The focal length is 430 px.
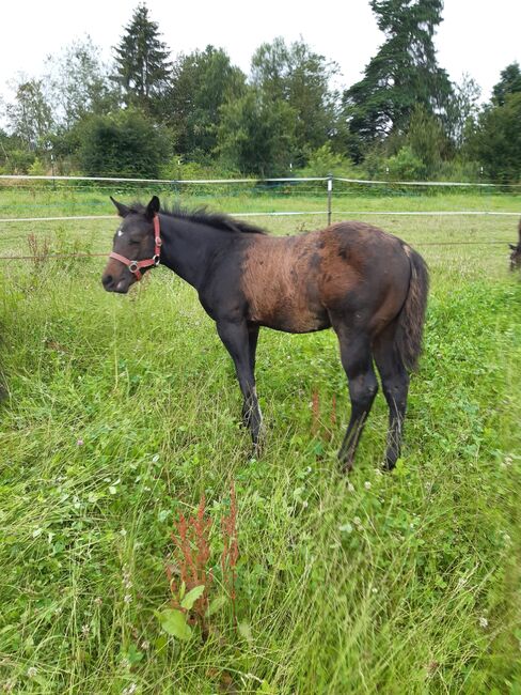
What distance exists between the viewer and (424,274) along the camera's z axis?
2.85 meters

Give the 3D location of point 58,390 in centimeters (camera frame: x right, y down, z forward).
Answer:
(-167, 36, 353)

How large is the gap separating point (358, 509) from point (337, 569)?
1.22 ft

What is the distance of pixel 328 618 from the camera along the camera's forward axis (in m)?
1.68

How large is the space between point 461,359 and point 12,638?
3939mm

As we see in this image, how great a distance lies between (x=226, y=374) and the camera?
387 centimetres

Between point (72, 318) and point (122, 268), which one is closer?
point (122, 268)

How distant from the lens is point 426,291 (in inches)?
113

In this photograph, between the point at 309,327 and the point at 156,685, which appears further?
the point at 309,327

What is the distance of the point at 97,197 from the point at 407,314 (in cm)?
1354

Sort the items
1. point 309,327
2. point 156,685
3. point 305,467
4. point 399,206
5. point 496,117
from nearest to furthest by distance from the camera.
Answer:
point 156,685 → point 305,467 → point 309,327 → point 399,206 → point 496,117

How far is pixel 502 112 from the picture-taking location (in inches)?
981

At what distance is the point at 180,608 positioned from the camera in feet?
5.57

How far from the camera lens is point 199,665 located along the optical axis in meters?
1.59

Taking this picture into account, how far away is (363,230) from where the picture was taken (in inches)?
111

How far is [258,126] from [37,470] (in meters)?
26.3

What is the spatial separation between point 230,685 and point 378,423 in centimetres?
207

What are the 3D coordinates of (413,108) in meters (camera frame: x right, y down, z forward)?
(13.07, -20.35, 36.44)

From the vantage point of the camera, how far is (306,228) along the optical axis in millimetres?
11305

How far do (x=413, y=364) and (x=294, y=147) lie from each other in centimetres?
2991

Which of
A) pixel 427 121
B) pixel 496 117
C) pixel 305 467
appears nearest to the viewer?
pixel 305 467

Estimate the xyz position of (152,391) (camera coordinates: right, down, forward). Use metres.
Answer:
(-0.87, 0.36, 3.43)

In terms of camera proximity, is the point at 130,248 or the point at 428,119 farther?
the point at 428,119
